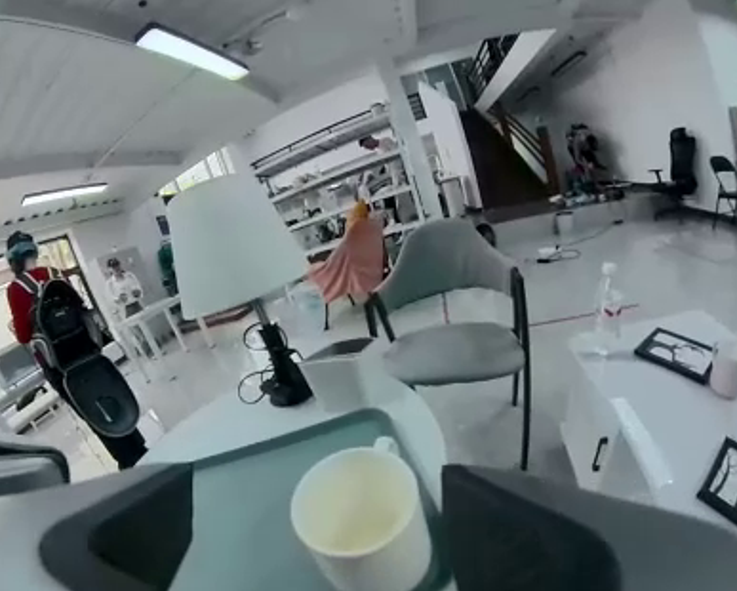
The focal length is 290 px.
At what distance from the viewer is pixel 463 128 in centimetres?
490.5

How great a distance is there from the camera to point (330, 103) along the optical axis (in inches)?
178.37

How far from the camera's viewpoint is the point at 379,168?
3.425 meters

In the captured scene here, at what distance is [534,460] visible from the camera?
881mm

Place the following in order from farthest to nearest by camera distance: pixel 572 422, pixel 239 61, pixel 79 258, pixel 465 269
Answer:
pixel 79 258
pixel 239 61
pixel 465 269
pixel 572 422

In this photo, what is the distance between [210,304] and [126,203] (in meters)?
5.631

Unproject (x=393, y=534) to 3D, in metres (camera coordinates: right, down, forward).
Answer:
(0.019, 0.130, 0.131)

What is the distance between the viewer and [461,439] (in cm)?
106.6

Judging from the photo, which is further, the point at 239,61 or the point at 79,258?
the point at 79,258

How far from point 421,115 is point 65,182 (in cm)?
652.6

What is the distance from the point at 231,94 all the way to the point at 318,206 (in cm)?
176.8

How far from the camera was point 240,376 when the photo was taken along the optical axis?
2.141 meters

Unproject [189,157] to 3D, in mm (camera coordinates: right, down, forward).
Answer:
(-2611, -2188, 3666)

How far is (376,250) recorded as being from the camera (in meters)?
2.280

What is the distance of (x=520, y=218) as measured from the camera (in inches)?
141.99

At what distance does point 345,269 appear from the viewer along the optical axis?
2.311 metres

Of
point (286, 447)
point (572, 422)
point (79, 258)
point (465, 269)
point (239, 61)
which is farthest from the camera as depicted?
point (79, 258)

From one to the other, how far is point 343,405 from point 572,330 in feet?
5.645

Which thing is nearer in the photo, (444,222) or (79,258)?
(444,222)

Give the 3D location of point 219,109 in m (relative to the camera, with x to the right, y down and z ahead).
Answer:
(-1.763, -2.423, 3.047)

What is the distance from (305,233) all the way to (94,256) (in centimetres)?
357.2

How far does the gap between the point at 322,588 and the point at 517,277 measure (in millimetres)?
848

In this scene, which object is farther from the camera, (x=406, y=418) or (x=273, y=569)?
(x=406, y=418)
